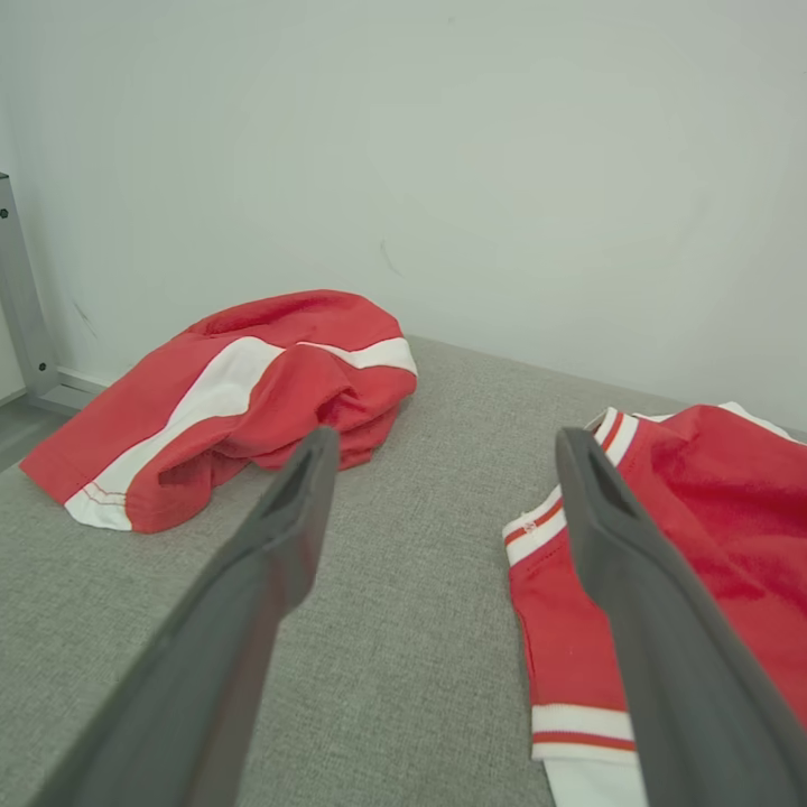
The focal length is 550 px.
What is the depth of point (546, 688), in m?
0.193
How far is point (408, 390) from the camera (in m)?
0.333
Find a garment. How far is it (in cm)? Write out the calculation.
Position in the image: (294, 362)
Opposite edges: (28, 474), (408, 348)
Span in pixels = √((408 − 28)² + (474 − 348)²) = 400 px
Actual span ≈ 21.6 cm
Distance from the camera = focal length × actual span ÷ span in pixels = 550 × 21.6 ÷ 400 = 29.7 cm
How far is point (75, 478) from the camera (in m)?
0.270
